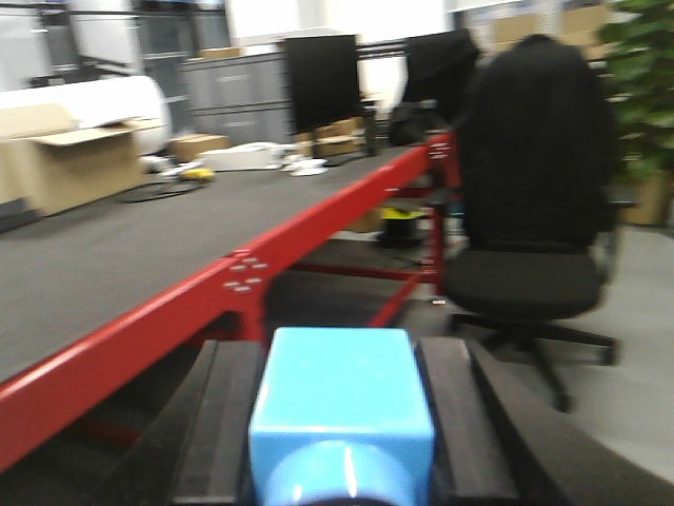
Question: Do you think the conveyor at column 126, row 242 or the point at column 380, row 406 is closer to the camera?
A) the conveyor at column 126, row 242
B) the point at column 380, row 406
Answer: B

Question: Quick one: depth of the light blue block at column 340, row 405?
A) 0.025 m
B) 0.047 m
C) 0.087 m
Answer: C

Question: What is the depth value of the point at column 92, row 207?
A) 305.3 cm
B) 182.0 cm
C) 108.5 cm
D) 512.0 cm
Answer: B

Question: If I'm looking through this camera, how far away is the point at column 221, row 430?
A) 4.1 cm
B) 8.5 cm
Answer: B

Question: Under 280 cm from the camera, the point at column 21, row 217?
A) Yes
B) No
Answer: A

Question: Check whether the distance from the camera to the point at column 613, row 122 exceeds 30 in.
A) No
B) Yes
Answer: B

